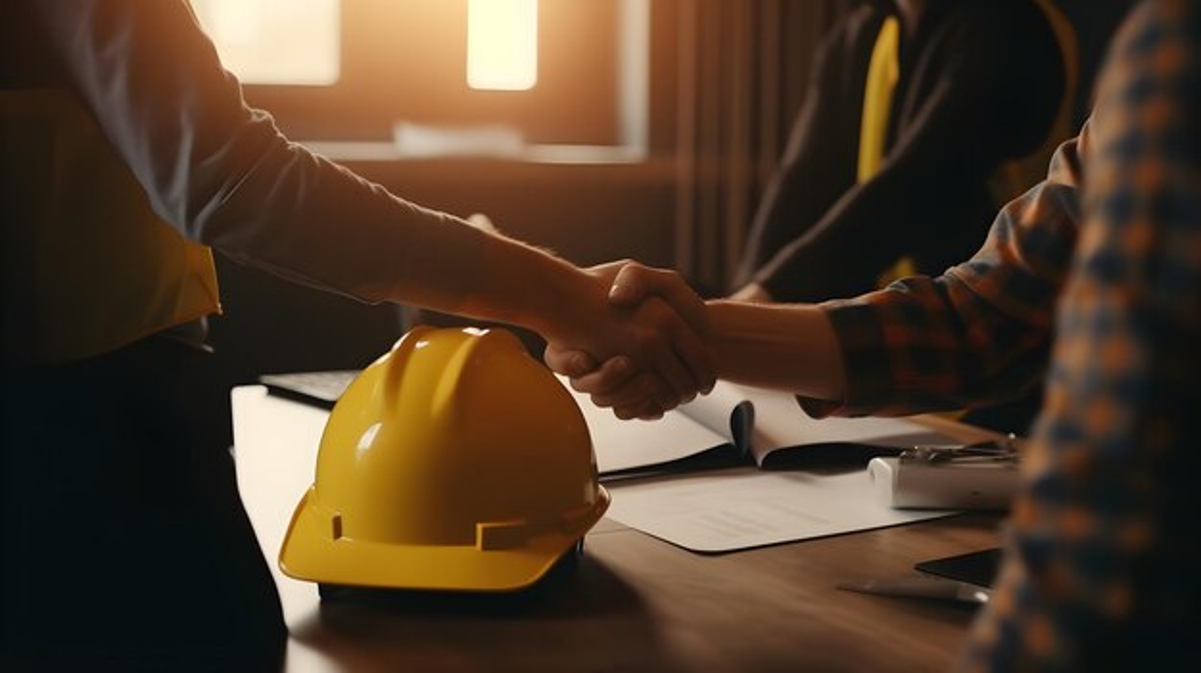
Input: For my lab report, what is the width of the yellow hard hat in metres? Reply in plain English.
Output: Width-wise, the yellow hard hat comes in at 0.2 m.
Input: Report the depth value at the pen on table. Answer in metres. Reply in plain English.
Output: Relative to the camera, the pen on table sits at a depth of 1.4 m.
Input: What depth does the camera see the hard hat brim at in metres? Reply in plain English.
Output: In this image, the depth of the hard hat brim is roughly 1.5 m.
